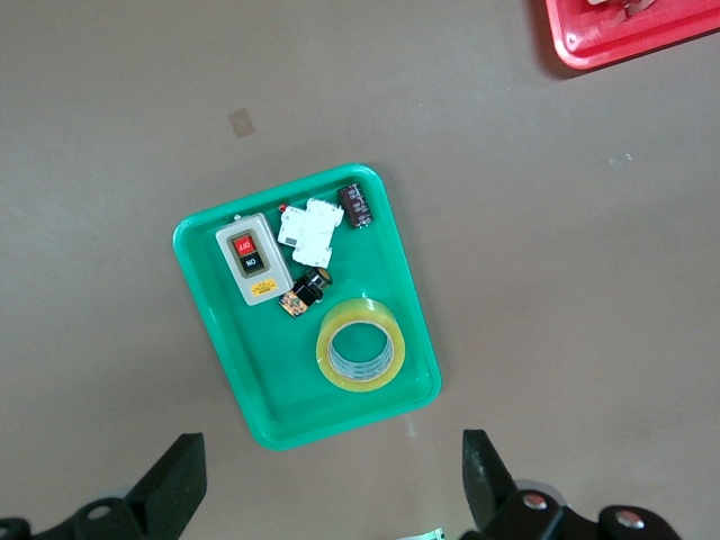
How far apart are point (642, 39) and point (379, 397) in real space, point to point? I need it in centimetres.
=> Looks like 55.2 cm.
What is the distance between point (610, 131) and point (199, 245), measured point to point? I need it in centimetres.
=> Best guess: 53.6 cm.
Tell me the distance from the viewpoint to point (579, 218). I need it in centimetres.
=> Depth: 57.2 cm.
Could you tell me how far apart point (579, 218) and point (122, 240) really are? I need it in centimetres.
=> roughly 58.8 cm
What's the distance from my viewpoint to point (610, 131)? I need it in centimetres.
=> 54.8 cm from the camera.
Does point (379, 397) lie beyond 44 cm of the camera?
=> Yes
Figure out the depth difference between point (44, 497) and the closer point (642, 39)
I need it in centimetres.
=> Just about 10.2 cm.
